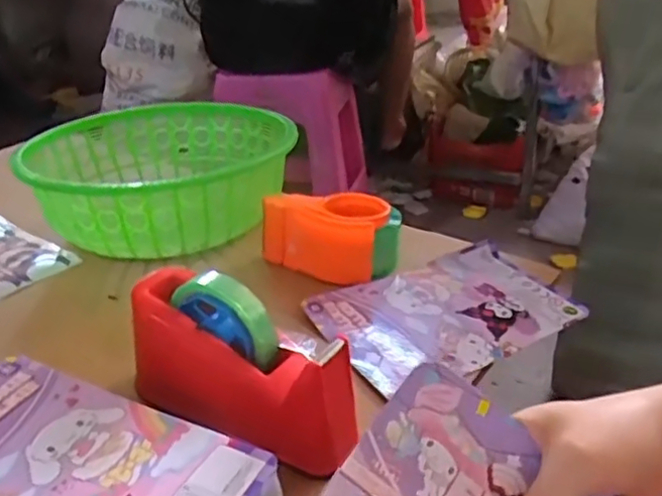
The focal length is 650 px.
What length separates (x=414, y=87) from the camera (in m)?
1.933

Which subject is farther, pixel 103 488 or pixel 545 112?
pixel 545 112

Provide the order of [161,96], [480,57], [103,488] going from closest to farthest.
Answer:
[103,488] < [161,96] < [480,57]

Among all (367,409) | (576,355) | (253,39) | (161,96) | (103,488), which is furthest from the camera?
(161,96)

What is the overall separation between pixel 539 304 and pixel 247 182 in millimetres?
345

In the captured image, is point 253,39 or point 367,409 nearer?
point 367,409

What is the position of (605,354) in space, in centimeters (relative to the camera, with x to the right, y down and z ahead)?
(45.3, 17.5, 105.9)

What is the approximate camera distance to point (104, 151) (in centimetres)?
93.2

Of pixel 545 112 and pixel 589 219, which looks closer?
pixel 589 219

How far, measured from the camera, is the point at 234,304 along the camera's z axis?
1.607ft

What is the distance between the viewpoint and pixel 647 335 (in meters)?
1.012

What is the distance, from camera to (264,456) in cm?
43.4

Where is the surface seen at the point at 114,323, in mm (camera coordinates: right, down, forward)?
(-216, 75, 651)

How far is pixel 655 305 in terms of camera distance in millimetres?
963

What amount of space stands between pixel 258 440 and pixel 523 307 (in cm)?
31.7

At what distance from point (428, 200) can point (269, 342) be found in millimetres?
1499

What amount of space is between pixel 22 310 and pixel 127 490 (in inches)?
13.97

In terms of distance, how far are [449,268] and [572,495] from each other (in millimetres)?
469

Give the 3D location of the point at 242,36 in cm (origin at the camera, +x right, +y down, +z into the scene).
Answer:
(-20.3, -48.8, 150.1)

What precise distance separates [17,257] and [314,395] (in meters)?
0.520

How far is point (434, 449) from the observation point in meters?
0.288

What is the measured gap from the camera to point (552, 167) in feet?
6.632

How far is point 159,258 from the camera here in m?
0.751
